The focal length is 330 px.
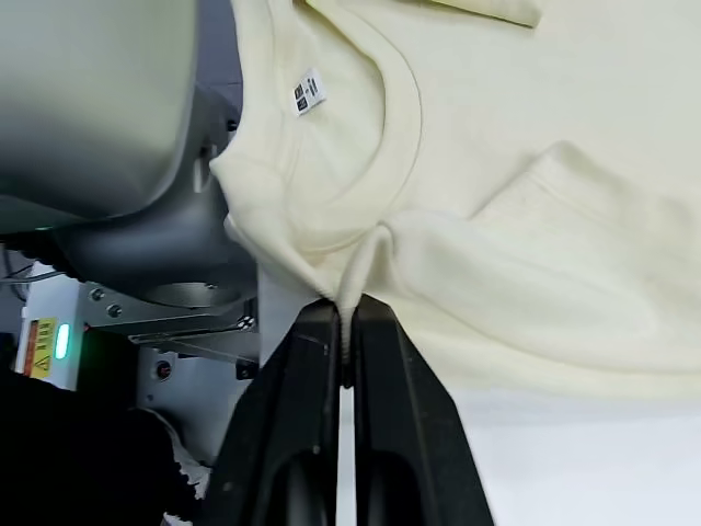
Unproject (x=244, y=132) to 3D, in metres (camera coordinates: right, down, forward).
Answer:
(-0.041, -0.058, 0.129)

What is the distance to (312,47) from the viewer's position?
0.158m

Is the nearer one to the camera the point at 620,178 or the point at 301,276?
the point at 301,276

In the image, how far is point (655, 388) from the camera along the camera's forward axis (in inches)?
4.69

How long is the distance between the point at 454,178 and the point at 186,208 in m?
0.108

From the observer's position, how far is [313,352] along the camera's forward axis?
68mm

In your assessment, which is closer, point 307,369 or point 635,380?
point 307,369

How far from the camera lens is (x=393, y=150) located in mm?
139

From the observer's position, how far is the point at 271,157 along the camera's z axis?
0.126m

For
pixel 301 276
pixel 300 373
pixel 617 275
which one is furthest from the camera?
pixel 617 275

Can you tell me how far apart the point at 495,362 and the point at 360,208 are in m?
0.072

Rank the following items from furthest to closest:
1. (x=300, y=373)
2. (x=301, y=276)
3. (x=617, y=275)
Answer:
(x=617, y=275), (x=301, y=276), (x=300, y=373)

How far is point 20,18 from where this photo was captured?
0.213 ft

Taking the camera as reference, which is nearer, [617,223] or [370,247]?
[370,247]

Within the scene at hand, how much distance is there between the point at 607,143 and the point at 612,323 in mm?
76

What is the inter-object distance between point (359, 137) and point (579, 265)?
10.2cm

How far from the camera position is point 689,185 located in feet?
0.430

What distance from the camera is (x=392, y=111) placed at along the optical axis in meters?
0.147

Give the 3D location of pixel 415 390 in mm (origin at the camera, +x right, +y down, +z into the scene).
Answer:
(12, 20, 62)

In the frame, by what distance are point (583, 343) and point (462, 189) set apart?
0.239ft

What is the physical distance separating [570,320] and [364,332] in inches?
3.56

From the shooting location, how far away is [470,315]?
116 mm

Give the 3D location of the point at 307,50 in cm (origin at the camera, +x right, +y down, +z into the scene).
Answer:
(-2.0, -10.8, 15.7)
